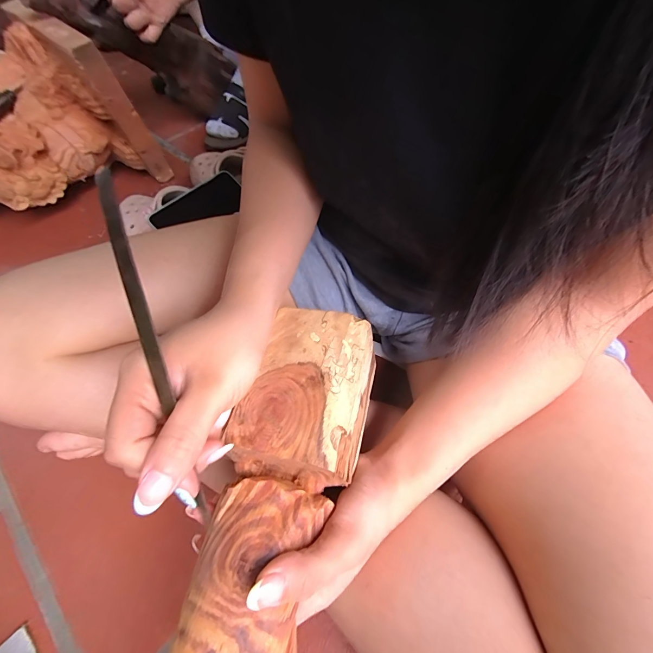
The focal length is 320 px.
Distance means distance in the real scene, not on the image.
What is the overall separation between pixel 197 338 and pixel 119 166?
2.299 feet

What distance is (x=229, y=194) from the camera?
0.528 meters

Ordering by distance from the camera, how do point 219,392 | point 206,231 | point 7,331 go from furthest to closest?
point 206,231
point 7,331
point 219,392

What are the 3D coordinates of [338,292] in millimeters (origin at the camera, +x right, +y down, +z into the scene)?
(13, -38, 360)

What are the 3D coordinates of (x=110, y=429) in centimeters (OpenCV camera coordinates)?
(-10.4, 5.0, 15.5)

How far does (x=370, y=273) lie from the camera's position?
317 millimetres

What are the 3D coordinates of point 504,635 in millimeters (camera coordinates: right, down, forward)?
(94, 164, 170)

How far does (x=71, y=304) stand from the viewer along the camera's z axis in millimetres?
245

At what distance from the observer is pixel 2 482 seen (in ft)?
1.219

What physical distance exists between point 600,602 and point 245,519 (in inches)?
7.31

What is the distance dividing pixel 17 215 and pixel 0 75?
0.770 feet

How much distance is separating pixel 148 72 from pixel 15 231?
0.873m

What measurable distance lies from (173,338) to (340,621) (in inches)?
8.68

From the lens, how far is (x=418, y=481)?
0.727 feet

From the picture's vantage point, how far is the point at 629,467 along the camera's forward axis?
0.641ft

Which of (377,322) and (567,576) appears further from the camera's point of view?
(377,322)

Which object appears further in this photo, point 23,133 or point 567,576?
point 23,133

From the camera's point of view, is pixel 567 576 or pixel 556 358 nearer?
pixel 567 576

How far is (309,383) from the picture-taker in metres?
0.213

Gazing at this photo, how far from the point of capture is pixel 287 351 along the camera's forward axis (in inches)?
9.15

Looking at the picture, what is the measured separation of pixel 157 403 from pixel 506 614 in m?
0.223

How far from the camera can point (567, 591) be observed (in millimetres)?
171

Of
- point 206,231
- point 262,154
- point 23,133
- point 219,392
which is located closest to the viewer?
point 219,392
